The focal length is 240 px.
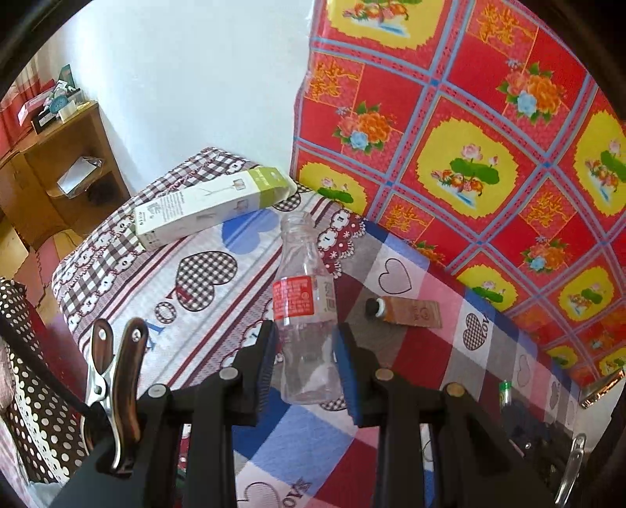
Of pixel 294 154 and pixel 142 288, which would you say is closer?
pixel 142 288

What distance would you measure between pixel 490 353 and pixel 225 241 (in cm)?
40.8

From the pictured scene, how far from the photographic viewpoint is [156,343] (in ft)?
0.71

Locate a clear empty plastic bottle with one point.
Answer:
[303,313]

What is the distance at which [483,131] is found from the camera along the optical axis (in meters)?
0.16

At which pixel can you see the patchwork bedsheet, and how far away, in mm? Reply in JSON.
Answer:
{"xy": [410, 352], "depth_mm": 249}

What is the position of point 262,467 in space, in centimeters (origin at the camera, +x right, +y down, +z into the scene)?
(-3.9, 19.2, 16.7)

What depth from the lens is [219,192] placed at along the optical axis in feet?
0.94

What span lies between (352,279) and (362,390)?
224 millimetres

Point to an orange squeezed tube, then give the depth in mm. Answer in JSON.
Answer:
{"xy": [406, 311], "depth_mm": 271}

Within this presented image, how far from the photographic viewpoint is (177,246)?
283 mm

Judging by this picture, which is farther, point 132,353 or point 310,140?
point 310,140

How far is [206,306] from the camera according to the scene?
0.25 metres

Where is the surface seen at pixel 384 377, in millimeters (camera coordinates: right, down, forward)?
(29, 39, 75)

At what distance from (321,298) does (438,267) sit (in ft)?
0.94

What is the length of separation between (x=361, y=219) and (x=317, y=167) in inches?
3.94

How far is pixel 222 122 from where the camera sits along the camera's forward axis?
354 mm

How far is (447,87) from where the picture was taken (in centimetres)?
14.9

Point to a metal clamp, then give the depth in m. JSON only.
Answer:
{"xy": [117, 375], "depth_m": 0.048}

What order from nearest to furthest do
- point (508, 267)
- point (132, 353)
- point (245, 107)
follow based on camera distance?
point (132, 353)
point (508, 267)
point (245, 107)

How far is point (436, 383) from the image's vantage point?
0.753 ft
